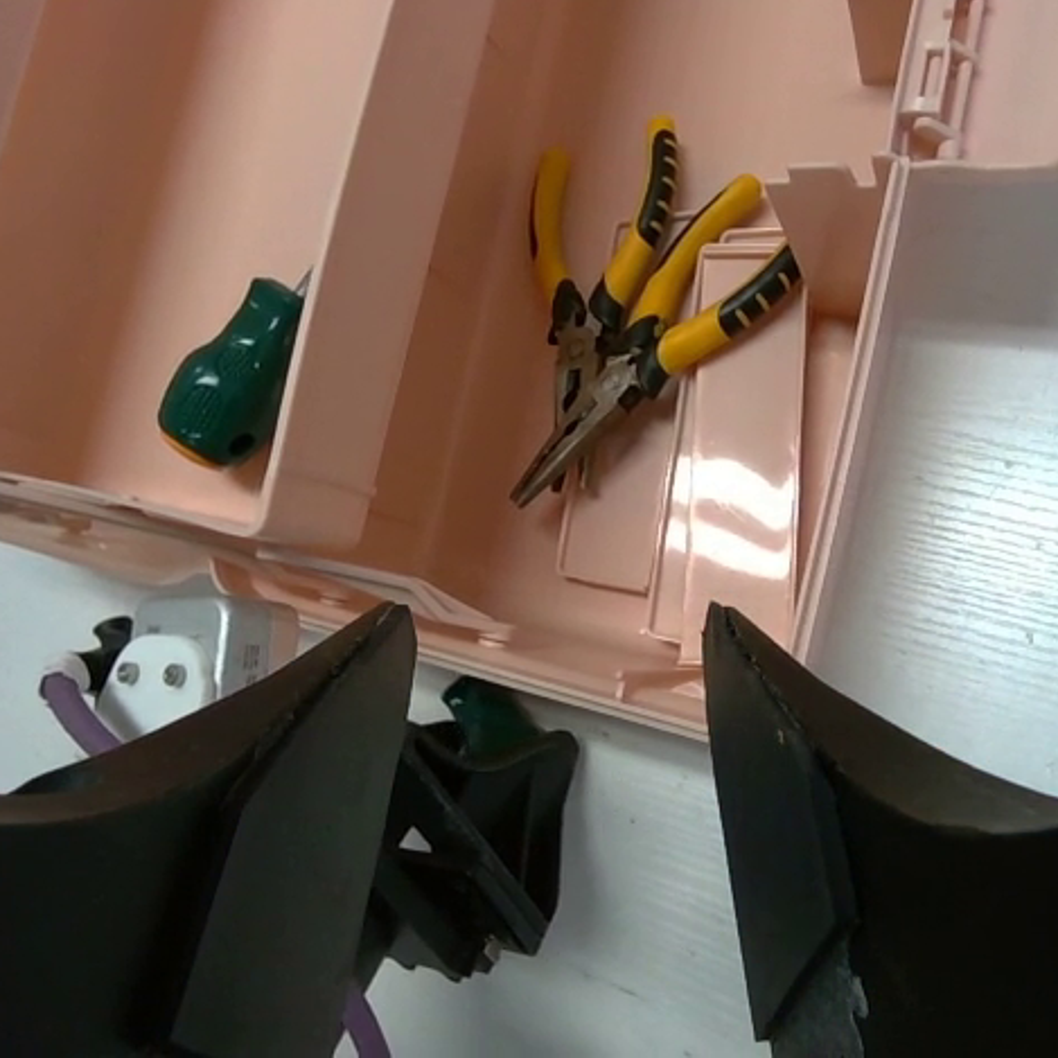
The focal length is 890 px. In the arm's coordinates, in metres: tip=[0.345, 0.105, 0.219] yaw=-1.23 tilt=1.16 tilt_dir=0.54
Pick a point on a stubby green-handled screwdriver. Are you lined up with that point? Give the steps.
Stubby green-handled screwdriver: at (224, 391)
Where the gripper would land if it went straight down: (800, 690)
Gap right in the image ≈ -0.138 m
Gap up in the image ≈ 0.082 m
Image right, in the arm's axes = (cos(yaw), sin(yaw)) = (cos(-1.23), sin(-1.23)) = (0.334, -0.942)
Image up, in the arm's axes = (-sin(yaw), cos(yaw)) = (0.942, 0.334)
Move = gap right * image right + gap up * image up = -0.138 * (0.334, -0.942) + 0.082 * (0.942, 0.334) = (0.031, 0.157) m
Goal = tip + move = (0.345, 0.105) + (0.031, 0.157) = (0.376, 0.262) m
Distance to move = sqrt(0.031^2 + 0.157^2) = 0.160 m
Lined up (within 0.02 m)? 0.160 >= 0.02, so no
